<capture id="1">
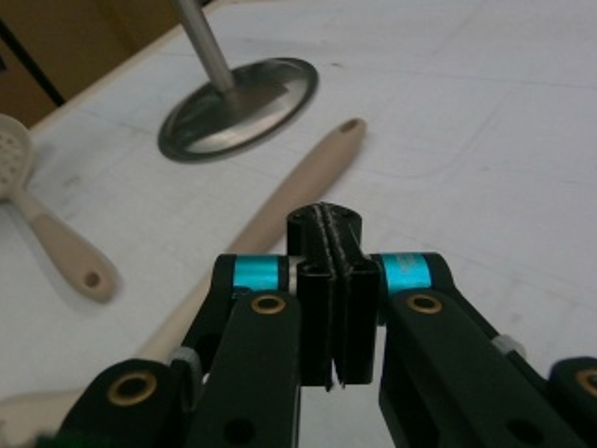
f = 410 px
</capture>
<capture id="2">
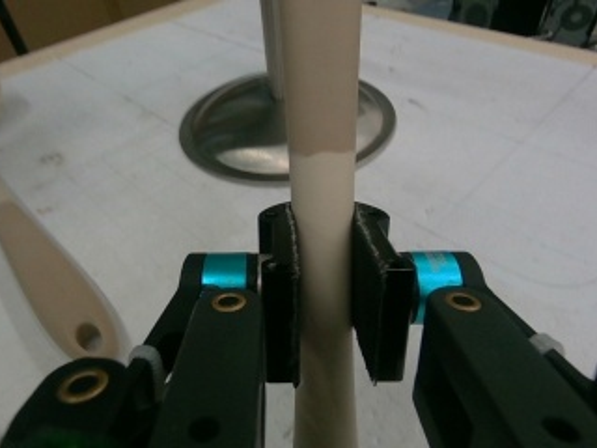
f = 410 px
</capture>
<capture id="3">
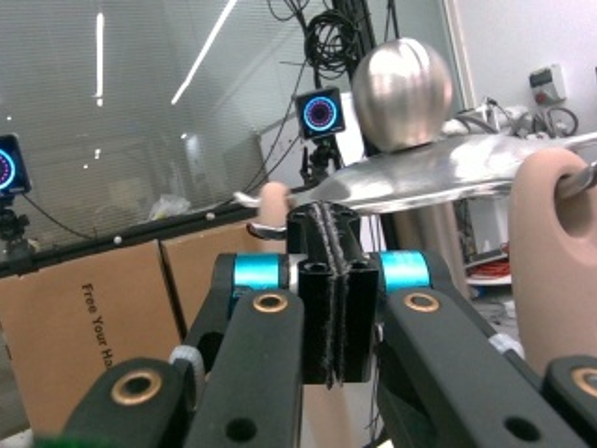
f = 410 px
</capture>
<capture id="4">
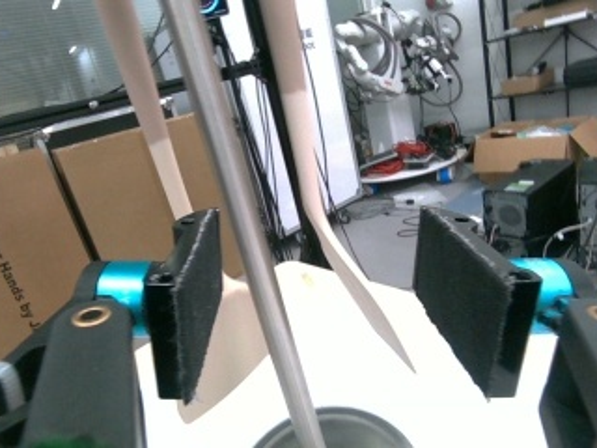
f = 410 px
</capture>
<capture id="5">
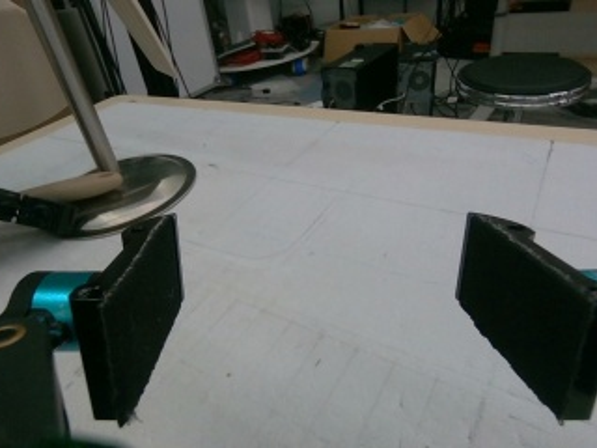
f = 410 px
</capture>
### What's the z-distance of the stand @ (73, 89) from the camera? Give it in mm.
approx. 311 millimeters

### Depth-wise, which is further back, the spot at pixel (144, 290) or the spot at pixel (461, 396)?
the spot at pixel (461, 396)

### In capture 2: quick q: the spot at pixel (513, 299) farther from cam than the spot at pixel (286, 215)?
yes

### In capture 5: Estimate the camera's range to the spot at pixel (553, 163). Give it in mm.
approx. 321 millimeters

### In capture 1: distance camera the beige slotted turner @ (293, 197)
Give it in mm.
approx. 222 millimeters

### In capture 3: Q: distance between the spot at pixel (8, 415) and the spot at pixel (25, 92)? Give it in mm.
approx. 1869 millimeters

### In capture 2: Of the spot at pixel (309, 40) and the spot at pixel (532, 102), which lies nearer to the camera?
the spot at pixel (309, 40)

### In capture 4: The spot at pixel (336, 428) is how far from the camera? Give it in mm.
approx. 344 millimeters

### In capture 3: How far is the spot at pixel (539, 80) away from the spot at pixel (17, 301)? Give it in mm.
approx. 3466 millimeters

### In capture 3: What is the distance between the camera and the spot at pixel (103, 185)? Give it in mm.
approx. 2544 millimeters

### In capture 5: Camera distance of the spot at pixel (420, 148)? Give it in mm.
approx. 368 millimeters

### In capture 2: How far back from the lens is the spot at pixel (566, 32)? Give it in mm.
approx. 1407 millimeters

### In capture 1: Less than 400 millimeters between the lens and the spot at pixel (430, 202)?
yes

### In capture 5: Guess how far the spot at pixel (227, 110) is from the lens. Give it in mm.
approx. 523 millimeters

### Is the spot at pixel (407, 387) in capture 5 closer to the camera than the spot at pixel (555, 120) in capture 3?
yes

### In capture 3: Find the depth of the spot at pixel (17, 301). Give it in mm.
approx. 1485 millimeters

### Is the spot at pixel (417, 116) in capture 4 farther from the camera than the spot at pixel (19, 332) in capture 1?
yes

